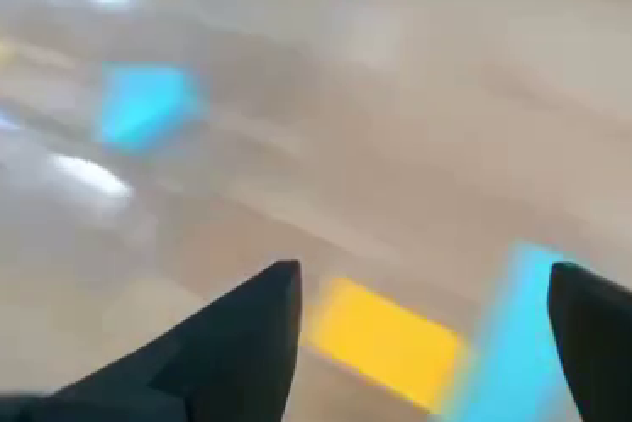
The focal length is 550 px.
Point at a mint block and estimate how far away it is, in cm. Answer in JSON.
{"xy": [149, 105], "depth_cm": 32.2}
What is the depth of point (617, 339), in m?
0.081
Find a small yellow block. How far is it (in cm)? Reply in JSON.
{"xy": [382, 343], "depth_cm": 22.1}
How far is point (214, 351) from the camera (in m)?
0.069
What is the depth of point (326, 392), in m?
0.222
